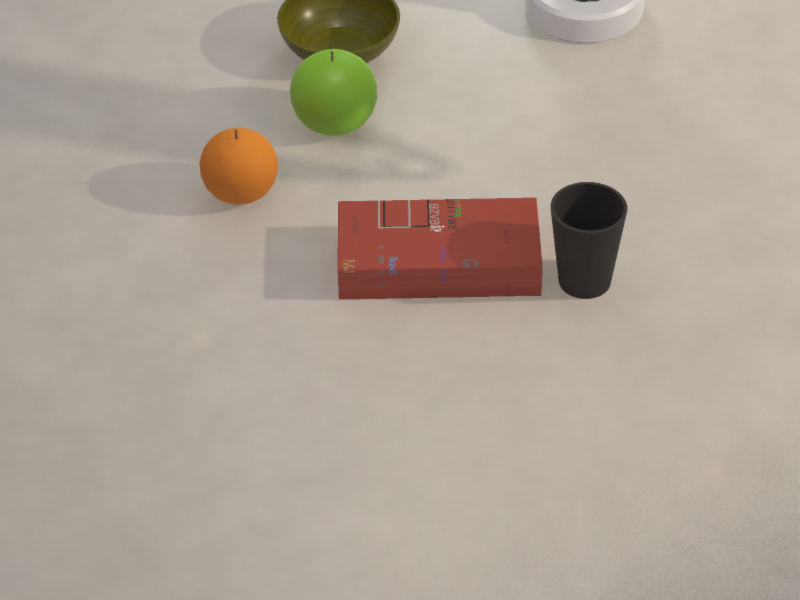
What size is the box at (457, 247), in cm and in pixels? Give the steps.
Physical size ≈ 17.7 cm
Opposite edges: (338, 250), (540, 246)
Size in the image = √((540 - 338)² + (250 - 246)²) = 202 px
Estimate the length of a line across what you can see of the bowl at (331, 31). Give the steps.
Physical size ≈ 11.7 cm
Opposite edges: (280, 31), (396, 31)
Size in the image = 396 - 280 = 116 px
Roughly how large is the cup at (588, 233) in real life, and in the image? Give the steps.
Physical size ≈ 10.2 cm
Opposite edges: (588, 182), (588, 298)
Size in the image = 298 - 182 = 116 px
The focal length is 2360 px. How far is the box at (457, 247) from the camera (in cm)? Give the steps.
Depth = focal length · physical size / size in the image = 2360 · 17.7 / 202 = 206.8 cm
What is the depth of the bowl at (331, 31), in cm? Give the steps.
Depth = focal length · physical size / size in the image = 2360 · 11.7 / 116 = 238.0 cm
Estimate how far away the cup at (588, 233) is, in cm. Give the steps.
Depth = focal length · physical size / size in the image = 2360 · 10.2 / 116 = 207.5 cm
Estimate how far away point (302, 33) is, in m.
2.339
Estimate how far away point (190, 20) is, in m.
2.373
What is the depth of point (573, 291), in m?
2.070
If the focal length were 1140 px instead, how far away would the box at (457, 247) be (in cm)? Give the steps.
Depth = focal length · physical size / size in the image = 1140 · 17.7 / 202 = 99.9 cm
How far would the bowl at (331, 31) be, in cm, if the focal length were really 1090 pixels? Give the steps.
Depth = focal length · physical size / size in the image = 1090 · 11.7 / 116 = 109.9 cm
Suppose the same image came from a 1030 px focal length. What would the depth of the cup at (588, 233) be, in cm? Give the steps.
Depth = focal length · physical size / size in the image = 1030 · 10.2 / 116 = 90.6 cm
